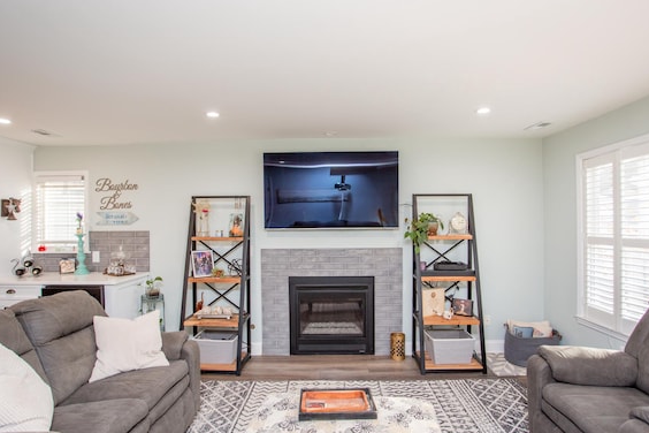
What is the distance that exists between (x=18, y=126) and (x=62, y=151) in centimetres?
95

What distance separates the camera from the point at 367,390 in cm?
242

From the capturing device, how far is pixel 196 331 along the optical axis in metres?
4.29

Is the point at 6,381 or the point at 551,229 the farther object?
the point at 551,229

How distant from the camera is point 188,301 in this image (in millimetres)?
4416

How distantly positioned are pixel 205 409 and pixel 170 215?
7.45 ft

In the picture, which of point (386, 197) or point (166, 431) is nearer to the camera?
point (166, 431)

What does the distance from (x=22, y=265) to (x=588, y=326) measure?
6.04 m

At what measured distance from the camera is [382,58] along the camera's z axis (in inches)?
86.3

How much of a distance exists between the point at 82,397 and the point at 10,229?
3.03 metres

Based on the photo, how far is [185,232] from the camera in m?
4.43

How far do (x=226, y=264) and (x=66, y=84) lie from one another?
7.78ft

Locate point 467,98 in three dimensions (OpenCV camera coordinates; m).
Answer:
(1.10, -0.90, 2.89)

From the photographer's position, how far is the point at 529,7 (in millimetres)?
1681

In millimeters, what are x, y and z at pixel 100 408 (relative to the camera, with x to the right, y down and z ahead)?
(-1221, 1048, 2044)

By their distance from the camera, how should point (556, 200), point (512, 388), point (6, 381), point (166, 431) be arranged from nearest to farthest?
point (6, 381)
point (166, 431)
point (512, 388)
point (556, 200)

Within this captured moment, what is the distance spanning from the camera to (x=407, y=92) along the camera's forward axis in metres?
2.77

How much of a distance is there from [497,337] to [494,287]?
0.59 metres

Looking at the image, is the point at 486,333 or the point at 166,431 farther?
the point at 486,333

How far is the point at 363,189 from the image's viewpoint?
4.18m

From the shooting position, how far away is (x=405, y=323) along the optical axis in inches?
169

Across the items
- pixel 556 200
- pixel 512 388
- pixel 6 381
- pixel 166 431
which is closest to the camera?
pixel 6 381

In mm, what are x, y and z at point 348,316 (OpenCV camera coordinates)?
(277, 1166, 4358)
